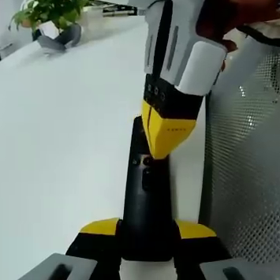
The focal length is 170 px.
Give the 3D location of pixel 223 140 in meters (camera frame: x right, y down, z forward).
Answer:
(0.095, 0.000, 0.174)

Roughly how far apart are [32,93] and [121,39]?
0.379m

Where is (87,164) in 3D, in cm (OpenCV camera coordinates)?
(-5.5, 2.5, 16.6)

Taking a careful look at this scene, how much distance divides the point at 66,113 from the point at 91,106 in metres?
0.040

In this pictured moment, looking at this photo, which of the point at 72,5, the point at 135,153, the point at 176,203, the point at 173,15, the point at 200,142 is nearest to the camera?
the point at 173,15

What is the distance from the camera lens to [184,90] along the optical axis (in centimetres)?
8.3

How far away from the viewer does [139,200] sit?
0.126 metres

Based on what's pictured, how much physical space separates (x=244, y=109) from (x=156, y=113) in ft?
0.389

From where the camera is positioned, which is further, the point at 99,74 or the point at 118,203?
the point at 99,74

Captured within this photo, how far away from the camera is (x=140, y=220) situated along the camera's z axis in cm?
10.6

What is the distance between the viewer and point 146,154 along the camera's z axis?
0.495ft

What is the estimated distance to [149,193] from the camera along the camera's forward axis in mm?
129

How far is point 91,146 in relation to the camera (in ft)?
0.594

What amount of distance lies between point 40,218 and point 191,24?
18.5 centimetres

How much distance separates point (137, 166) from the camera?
14.5 cm

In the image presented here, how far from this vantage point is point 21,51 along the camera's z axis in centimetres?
67.9

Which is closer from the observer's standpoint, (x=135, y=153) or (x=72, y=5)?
(x=135, y=153)
